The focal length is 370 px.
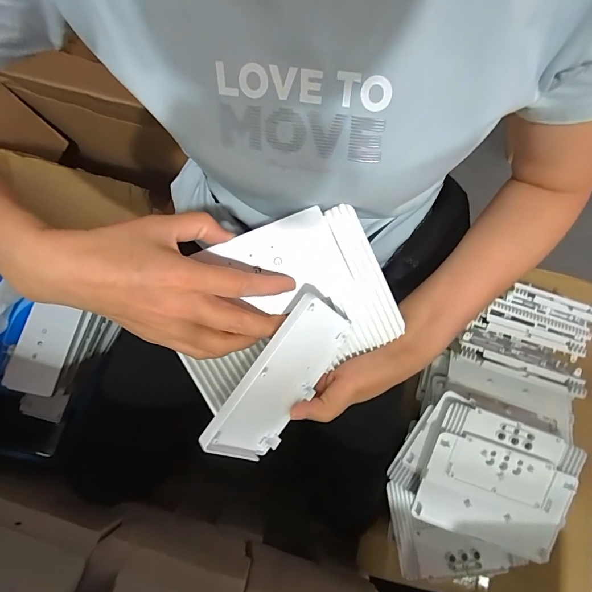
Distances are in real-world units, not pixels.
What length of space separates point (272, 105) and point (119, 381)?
0.560 m

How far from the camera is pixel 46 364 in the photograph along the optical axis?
1.722 feet

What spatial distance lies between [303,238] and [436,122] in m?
0.127

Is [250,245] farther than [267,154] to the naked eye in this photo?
Yes

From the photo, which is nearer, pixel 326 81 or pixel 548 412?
pixel 326 81

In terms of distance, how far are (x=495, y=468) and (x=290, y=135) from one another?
0.507 metres

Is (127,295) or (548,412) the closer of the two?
(127,295)

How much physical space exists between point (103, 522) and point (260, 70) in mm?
603

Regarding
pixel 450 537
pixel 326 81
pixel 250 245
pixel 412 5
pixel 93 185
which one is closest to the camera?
pixel 412 5

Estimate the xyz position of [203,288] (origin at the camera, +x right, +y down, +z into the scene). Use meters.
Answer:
(-0.063, -0.005, 0.253)

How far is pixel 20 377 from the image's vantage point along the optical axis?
1.697 feet

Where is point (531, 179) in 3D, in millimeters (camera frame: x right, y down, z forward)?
(210, -104, 331)

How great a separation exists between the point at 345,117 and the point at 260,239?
11.5 centimetres

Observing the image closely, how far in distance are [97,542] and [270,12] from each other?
0.599m

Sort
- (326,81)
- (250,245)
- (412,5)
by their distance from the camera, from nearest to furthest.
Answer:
(412,5) → (326,81) → (250,245)

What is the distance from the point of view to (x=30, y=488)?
53.4 centimetres

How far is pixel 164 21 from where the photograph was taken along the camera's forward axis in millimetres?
211

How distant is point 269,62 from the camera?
0.214 m

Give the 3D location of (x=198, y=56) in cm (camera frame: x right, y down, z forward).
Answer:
(-5.7, -13.9, 21.5)

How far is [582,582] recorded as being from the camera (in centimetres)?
61.2

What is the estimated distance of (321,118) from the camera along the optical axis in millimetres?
227

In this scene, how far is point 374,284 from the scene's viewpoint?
0.321 metres

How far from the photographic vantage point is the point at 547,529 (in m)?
0.495
